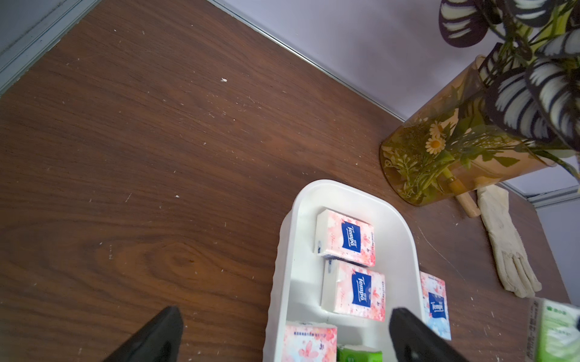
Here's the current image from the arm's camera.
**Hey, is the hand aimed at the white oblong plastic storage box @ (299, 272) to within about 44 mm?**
No

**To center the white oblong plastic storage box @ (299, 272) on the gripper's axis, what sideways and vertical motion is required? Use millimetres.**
Right 11 mm, down 95 mm

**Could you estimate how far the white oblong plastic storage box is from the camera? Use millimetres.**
240 mm

